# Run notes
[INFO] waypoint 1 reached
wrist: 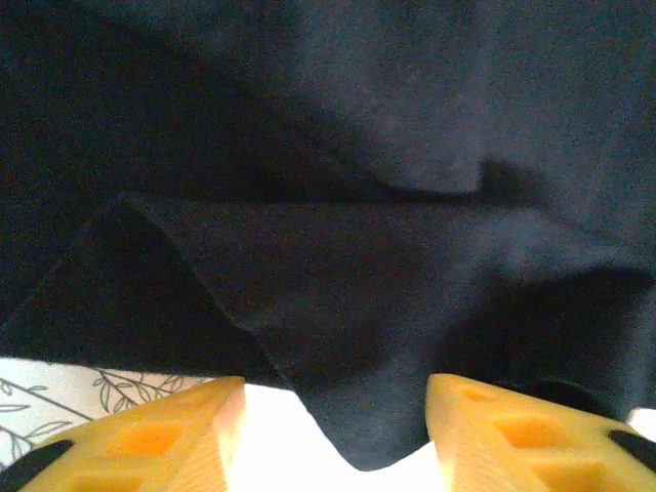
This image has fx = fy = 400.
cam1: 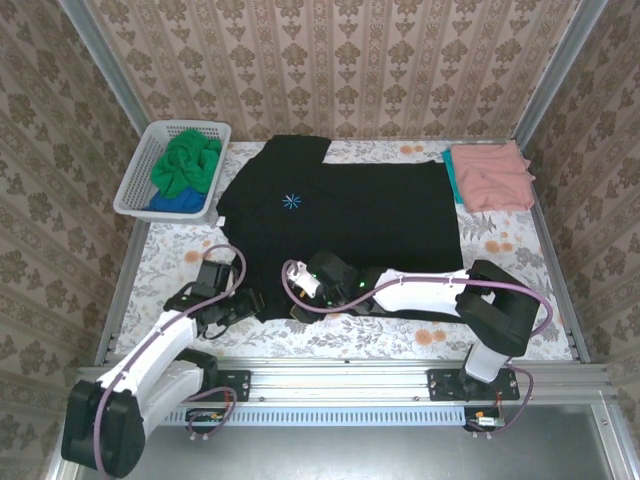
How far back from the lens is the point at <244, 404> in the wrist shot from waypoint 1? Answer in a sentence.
It's about 3.6 in away.
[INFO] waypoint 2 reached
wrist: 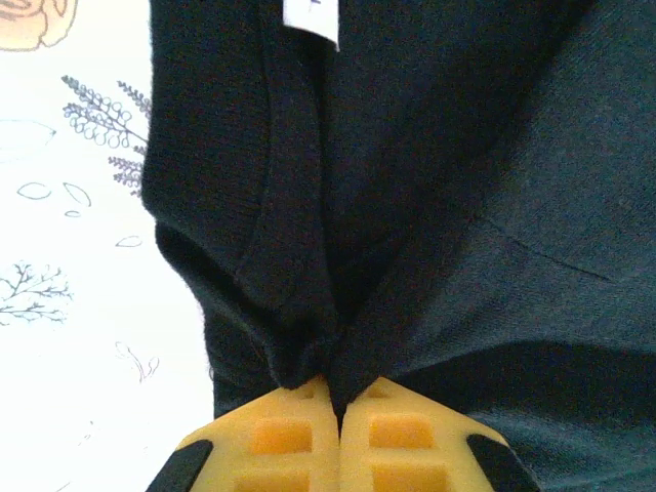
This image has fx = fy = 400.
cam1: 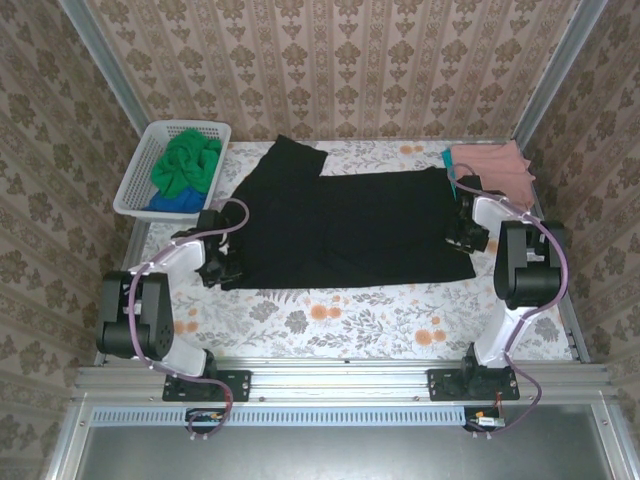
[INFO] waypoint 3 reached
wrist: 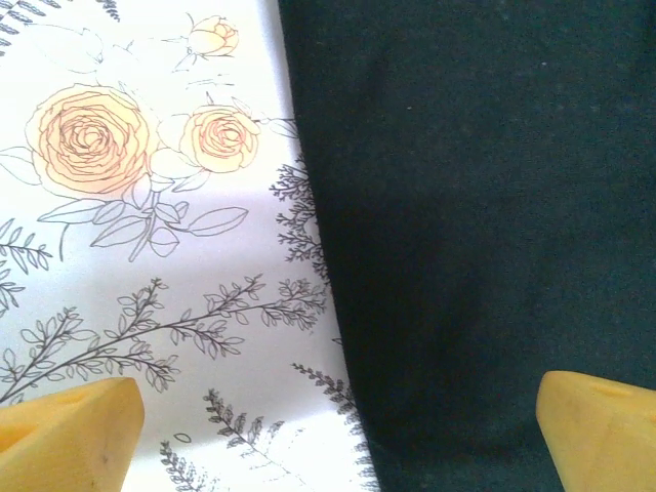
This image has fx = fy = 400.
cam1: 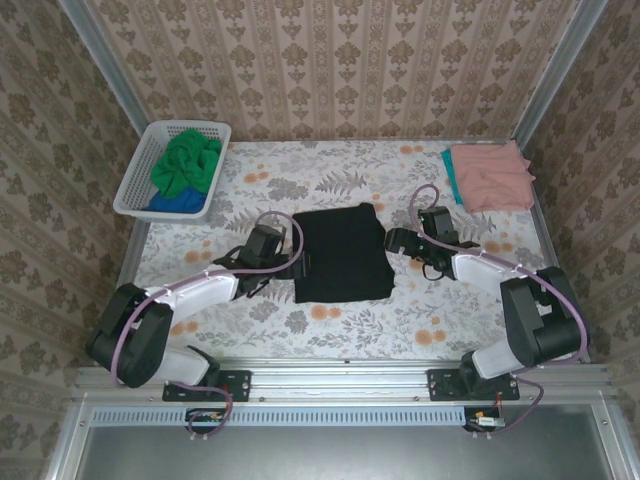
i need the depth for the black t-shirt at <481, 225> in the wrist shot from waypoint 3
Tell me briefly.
Estimated at 6.3 in.
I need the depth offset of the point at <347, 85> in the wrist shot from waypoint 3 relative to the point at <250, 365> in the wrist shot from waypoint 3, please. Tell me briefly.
By about 0.9 in.
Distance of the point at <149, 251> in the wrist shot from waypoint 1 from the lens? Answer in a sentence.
The camera is 3.4 in from the point at <149, 251> in the wrist shot from waypoint 1.
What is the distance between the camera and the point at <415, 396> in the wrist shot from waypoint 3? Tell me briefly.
Somewhere near 5.7 in.
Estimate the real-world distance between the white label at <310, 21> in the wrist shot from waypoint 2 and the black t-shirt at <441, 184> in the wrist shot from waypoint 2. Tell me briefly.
approx 1.7 in
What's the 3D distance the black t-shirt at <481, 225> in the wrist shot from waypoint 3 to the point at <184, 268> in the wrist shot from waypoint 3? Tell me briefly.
Just about 4.5 in.
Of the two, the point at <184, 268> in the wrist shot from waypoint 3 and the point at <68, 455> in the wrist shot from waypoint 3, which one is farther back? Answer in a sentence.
The point at <184, 268> in the wrist shot from waypoint 3 is more distant.
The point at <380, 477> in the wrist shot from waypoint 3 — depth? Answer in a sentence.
The camera is 5.4 in from the point at <380, 477> in the wrist shot from waypoint 3.
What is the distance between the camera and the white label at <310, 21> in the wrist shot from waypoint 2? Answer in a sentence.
Its depth is about 3.0 in.
